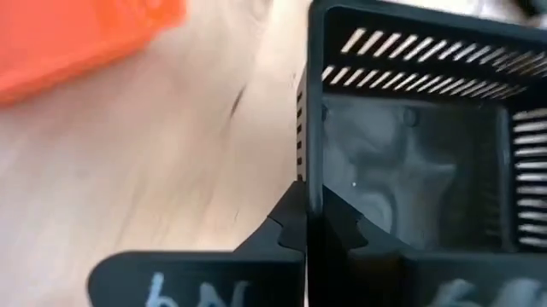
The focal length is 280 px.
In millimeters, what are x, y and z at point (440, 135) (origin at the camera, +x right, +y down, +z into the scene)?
(102, -11, 166)

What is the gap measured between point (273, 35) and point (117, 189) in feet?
0.51

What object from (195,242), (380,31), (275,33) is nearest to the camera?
(380,31)

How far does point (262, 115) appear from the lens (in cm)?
20.6

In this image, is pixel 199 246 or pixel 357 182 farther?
pixel 199 246

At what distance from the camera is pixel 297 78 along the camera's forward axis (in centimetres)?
22.3

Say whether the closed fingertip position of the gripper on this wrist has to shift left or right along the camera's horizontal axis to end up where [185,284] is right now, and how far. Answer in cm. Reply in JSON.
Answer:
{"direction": "left", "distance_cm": 2.1}

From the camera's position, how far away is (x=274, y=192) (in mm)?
206

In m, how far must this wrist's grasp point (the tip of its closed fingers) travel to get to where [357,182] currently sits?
0.06

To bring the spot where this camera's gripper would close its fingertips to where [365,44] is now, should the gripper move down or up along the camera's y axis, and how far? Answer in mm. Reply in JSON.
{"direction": "up", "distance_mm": 66}

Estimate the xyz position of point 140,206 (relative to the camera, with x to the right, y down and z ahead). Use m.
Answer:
(-0.078, 0.032, 0.165)

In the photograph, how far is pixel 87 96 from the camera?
15.5 cm

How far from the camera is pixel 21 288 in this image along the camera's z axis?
13.8cm

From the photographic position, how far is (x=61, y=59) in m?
0.10

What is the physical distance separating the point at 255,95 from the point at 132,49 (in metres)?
0.08

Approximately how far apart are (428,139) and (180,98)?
0.509 ft

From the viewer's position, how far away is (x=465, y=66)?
0.451 ft

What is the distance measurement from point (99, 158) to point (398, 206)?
0.560 feet

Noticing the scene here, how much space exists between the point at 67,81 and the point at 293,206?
14.7 cm

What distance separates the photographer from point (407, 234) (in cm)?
15.4

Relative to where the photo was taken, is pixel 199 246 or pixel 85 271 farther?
pixel 199 246

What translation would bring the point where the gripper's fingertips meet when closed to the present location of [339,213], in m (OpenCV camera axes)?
(0.009, -0.001, -0.030)

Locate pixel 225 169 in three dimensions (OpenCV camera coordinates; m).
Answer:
(-0.031, 0.011, 0.190)

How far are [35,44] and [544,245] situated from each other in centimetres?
29.5

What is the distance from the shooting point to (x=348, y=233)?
68 millimetres

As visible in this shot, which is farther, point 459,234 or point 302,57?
point 302,57

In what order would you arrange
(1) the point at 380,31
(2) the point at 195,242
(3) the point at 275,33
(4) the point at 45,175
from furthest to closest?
(3) the point at 275,33 → (2) the point at 195,242 → (4) the point at 45,175 → (1) the point at 380,31
